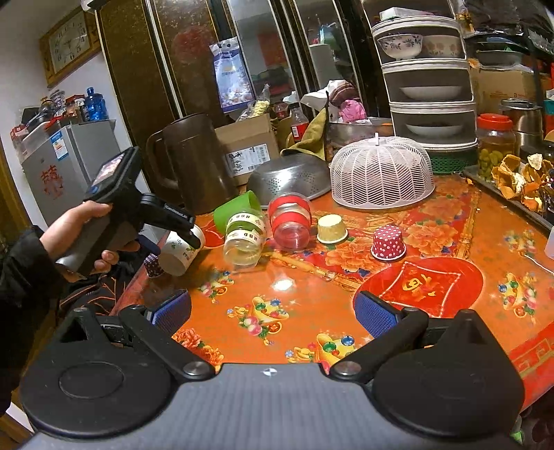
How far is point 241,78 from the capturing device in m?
1.022

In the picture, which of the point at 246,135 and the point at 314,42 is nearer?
the point at 246,135

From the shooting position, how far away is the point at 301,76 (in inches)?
42.92

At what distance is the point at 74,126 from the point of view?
108.1 cm

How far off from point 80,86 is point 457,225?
2.358 metres

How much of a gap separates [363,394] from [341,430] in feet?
0.041

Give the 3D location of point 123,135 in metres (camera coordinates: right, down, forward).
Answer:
(-1.114, -0.711, 1.600)

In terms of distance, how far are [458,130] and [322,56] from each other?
86.9 centimetres

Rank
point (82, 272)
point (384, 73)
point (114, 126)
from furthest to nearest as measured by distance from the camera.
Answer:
1. point (114, 126)
2. point (384, 73)
3. point (82, 272)

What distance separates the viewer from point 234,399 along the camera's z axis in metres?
0.046

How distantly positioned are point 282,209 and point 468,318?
1.097ft

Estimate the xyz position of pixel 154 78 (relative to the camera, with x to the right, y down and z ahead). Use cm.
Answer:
(-58.8, -75.7, 102.4)

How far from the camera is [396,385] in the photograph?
4.6 cm

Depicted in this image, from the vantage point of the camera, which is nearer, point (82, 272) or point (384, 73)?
point (82, 272)

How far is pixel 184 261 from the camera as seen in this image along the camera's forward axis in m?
0.405

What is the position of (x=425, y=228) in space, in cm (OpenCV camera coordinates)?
(23.6, -0.3, 35.1)

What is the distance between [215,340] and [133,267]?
3.100 feet

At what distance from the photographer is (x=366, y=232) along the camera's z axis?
0.393 meters

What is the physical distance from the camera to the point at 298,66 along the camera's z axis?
106.7cm

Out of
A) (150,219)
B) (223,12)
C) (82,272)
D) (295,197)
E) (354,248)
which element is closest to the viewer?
(82,272)

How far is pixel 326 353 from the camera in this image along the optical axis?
0.231 meters

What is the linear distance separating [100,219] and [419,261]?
0.403 m

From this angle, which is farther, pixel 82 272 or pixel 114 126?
pixel 114 126
